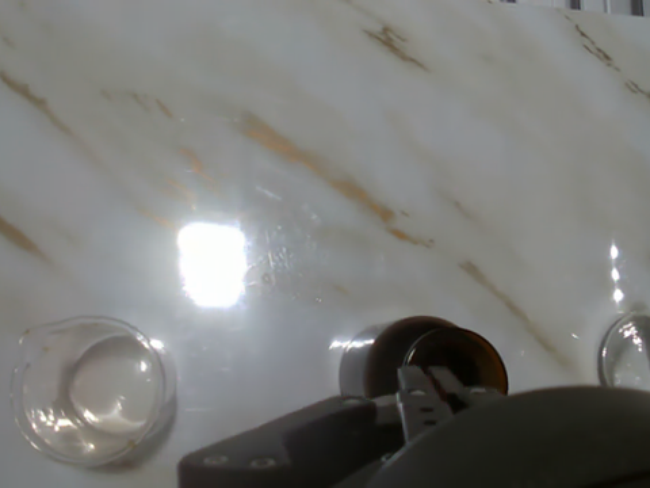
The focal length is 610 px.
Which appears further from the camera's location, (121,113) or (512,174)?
(512,174)

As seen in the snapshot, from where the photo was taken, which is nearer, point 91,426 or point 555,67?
point 91,426

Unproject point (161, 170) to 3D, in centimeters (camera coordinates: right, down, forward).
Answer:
(-9.0, -4.1, 33.8)

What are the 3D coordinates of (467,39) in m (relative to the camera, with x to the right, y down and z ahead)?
(0.088, -0.126, 0.381)

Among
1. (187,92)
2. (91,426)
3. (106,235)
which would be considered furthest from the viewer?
(187,92)

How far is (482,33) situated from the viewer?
383mm

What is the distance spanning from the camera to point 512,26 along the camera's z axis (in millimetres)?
387

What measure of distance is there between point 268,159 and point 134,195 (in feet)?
0.250

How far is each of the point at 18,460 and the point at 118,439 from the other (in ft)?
0.158

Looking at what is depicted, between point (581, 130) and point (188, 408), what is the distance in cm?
28.5

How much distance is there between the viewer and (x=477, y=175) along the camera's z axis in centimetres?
36.6

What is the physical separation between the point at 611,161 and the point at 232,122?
23.3 centimetres

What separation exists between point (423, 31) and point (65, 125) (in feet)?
0.709

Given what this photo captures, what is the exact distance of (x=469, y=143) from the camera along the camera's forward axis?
36.9 cm

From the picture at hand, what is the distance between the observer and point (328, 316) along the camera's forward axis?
338mm

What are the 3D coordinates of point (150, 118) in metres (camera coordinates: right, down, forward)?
(-0.097, -0.070, 0.343)

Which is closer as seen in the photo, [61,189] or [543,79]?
[61,189]

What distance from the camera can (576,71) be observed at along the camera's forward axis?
389mm

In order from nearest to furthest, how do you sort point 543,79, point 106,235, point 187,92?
point 106,235 → point 187,92 → point 543,79

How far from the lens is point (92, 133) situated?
336 millimetres

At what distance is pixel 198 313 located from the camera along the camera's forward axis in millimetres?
327

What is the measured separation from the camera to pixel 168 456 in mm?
312

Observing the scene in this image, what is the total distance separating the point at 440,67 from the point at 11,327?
28.1 cm
